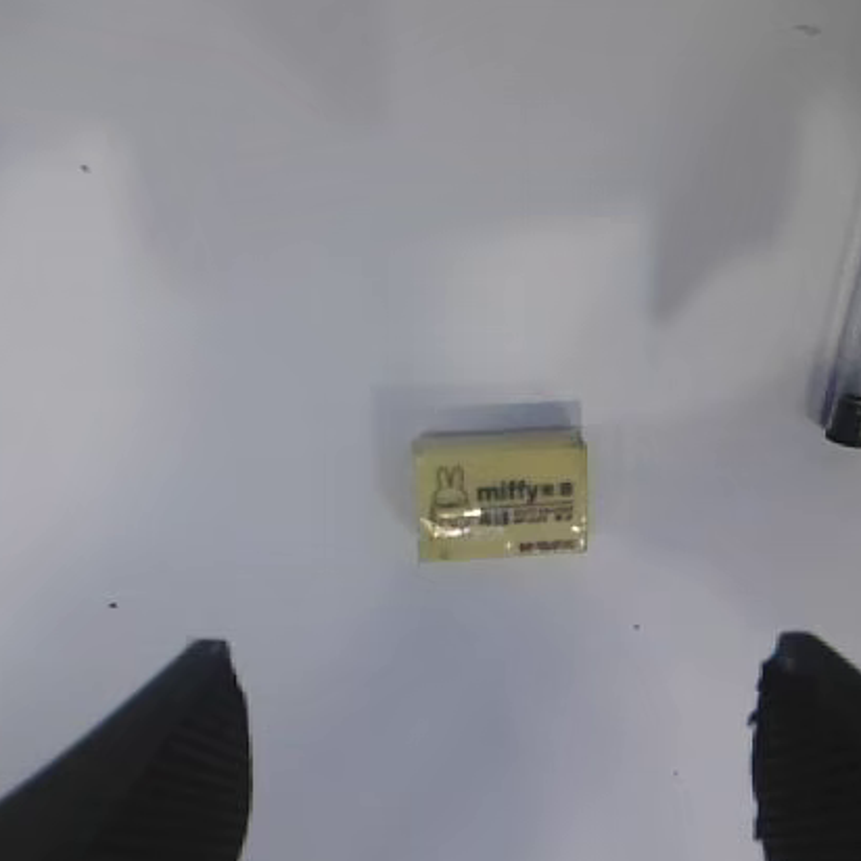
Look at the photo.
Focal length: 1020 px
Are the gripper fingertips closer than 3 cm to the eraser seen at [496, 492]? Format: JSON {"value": false}
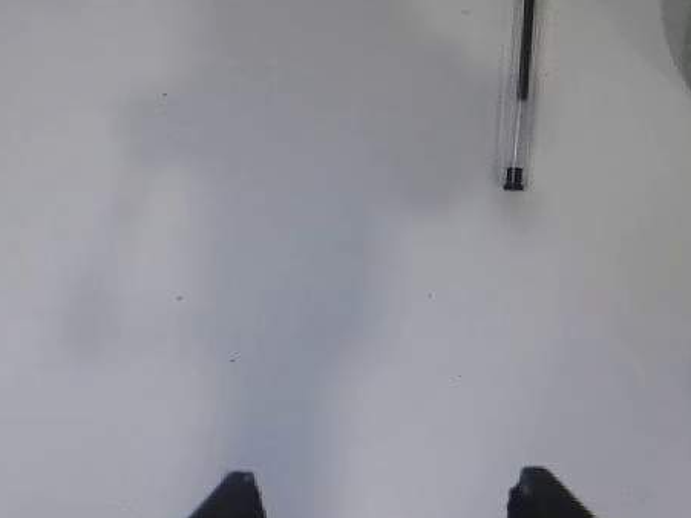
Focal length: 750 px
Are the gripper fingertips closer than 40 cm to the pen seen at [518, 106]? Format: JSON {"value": true}
